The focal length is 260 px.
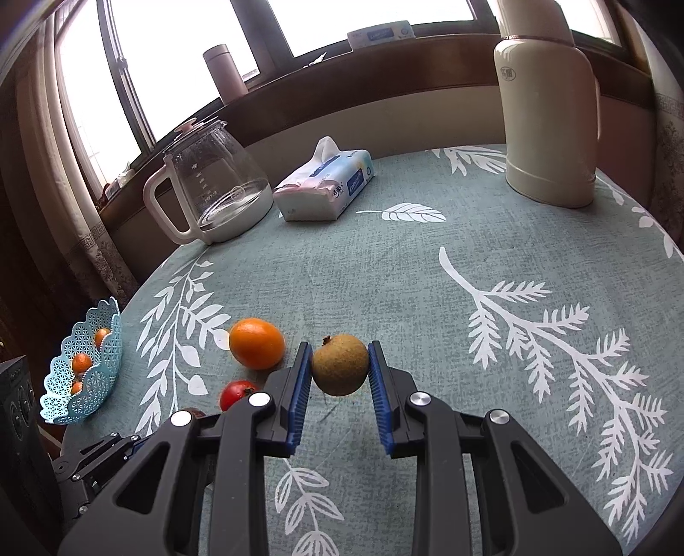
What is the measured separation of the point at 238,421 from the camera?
0.066 m

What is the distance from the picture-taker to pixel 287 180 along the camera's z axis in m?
0.333

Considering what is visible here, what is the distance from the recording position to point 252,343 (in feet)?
0.547

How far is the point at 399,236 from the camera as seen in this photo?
23.8cm

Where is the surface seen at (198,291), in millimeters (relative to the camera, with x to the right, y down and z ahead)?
(-177, 12, 295)

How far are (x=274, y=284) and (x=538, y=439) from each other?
0.244 m

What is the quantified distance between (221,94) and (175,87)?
1.086ft

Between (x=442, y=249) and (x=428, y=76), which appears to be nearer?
(x=442, y=249)

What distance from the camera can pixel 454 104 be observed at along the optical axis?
0.381 meters

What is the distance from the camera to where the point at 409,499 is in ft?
0.300

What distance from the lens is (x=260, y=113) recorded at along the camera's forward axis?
0.461 meters

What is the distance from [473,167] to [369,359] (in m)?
0.324

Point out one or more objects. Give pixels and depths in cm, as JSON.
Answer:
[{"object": "brown fruit", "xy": [339, 363], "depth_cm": 10.7}]

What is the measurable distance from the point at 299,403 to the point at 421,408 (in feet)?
0.135

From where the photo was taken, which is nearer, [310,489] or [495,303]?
[310,489]

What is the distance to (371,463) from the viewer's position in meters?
0.112

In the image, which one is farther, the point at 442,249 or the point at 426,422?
the point at 442,249

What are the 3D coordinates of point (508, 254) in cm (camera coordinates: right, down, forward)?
(13.3, -2.2, 17.7)
